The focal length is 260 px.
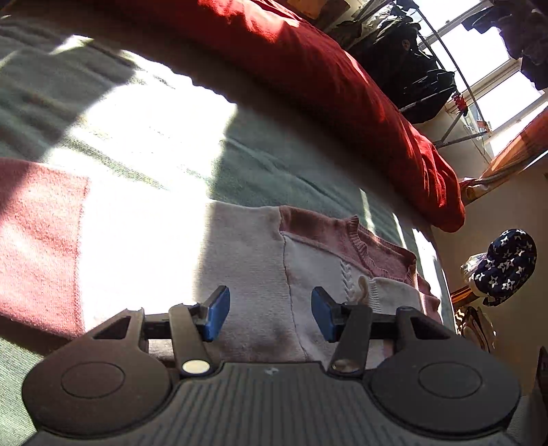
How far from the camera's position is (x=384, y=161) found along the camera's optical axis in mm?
584

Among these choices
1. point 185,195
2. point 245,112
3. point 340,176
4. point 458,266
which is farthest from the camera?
point 458,266

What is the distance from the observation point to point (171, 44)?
31.7 cm

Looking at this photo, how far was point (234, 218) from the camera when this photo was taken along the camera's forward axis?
23.9 centimetres

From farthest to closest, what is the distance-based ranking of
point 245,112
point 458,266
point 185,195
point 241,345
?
point 458,266 → point 245,112 → point 185,195 → point 241,345

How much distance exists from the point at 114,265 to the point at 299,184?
259mm

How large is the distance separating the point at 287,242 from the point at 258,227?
0.032m

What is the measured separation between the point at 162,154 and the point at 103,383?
0.707ft

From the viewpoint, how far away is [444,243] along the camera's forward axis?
161.5 centimetres

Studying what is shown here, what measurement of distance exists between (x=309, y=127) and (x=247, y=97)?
145mm

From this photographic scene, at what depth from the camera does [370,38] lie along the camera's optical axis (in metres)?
1.144

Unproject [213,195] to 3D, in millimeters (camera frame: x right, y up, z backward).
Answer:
(-56, 36, -238)

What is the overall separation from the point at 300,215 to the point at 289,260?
0.063 m

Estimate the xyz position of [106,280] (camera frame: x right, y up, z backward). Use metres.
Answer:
(-0.108, -0.031, -0.140)

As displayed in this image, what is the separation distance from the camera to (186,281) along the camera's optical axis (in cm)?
17.9

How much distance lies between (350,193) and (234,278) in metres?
0.308

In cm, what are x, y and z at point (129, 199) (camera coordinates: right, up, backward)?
(-11.1, 2.6, -17.8)

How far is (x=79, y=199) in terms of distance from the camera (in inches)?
5.83

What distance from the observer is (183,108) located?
26.9cm

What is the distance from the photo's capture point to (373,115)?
0.498m

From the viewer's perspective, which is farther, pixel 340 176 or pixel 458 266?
pixel 458 266

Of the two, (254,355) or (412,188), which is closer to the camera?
(254,355)

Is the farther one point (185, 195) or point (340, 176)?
point (340, 176)
